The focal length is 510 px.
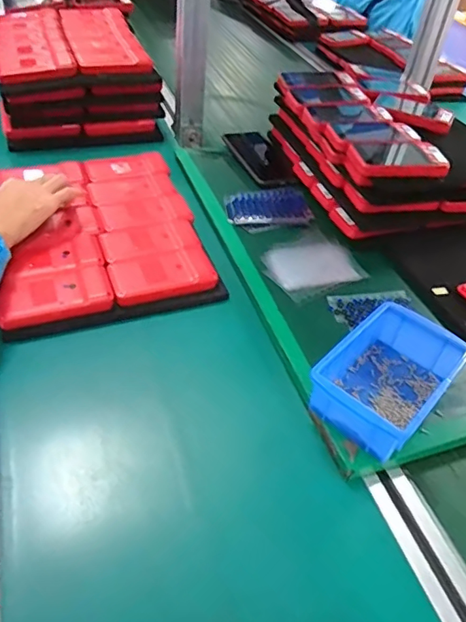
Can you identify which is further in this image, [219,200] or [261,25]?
[261,25]

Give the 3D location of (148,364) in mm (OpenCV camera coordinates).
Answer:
(-91, 57, 557)

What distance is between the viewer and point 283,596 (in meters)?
0.429

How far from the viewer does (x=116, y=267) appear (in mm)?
614

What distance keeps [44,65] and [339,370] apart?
0.704 m

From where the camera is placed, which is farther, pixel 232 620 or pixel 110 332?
pixel 110 332

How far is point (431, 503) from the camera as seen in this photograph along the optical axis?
18.19 inches

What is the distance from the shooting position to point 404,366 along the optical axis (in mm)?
534

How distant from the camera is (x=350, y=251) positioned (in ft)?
2.214

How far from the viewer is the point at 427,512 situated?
45.3 centimetres

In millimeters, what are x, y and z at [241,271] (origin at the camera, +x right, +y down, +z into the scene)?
(11, -49, 628)

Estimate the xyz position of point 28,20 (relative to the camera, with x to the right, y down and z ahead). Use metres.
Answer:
(-0.378, -0.536, 0.949)

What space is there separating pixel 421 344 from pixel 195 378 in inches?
9.35

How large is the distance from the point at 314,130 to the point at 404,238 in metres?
0.208

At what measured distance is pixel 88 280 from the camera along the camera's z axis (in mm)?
583

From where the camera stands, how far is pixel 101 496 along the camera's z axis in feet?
1.494

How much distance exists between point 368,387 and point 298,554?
6.60 inches

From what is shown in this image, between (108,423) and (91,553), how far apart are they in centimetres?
11.9

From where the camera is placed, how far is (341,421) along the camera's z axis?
46.0cm

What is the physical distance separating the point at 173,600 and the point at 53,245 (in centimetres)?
40.8

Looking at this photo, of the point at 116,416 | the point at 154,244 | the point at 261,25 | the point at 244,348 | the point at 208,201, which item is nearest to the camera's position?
the point at 116,416

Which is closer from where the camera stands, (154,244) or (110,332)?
(110,332)

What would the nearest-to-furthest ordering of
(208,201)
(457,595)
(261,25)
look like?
(457,595)
(208,201)
(261,25)
